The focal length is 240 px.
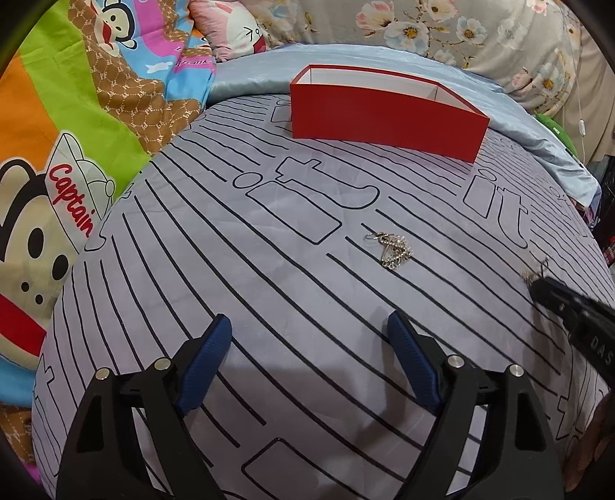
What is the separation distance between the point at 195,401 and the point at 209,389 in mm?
35

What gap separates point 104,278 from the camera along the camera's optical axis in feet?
0.427

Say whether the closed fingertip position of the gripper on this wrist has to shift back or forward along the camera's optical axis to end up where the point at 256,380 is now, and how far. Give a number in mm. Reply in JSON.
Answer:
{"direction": "back", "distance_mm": 31}

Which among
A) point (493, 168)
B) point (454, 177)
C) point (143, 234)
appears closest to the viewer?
point (143, 234)

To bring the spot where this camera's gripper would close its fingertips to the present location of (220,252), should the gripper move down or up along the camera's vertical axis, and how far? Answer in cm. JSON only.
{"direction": "up", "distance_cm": 3.3}

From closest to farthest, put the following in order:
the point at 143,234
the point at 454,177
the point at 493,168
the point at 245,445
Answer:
1. the point at 245,445
2. the point at 143,234
3. the point at 454,177
4. the point at 493,168

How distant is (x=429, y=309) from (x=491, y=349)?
51 mm

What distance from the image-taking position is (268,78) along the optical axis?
34.5 cm

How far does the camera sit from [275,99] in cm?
34.1

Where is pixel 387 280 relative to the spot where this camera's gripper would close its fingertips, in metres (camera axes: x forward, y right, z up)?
(0.003, 0.047, 0.017)

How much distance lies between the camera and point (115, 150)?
7.79 inches

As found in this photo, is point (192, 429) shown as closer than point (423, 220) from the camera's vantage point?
Yes

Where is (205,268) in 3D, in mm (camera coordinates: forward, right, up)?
(139, -64, -12)

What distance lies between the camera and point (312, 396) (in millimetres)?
95

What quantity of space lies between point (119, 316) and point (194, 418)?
3.28 inches

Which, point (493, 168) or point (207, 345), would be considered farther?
point (493, 168)

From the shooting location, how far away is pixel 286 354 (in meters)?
0.109

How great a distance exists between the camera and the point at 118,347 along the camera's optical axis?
0.101 meters

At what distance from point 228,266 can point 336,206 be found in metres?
0.087

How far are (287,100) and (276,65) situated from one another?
20.8cm

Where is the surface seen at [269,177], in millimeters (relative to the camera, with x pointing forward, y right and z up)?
(194, -33, 61)

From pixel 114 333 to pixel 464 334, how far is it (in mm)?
214

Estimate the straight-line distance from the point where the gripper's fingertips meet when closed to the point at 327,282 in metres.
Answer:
0.020

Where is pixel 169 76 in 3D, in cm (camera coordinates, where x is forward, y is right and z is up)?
(32.2, -28.1, 35.2)

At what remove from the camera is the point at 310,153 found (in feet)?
0.720

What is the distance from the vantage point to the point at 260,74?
365 mm

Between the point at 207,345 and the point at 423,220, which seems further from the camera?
the point at 423,220
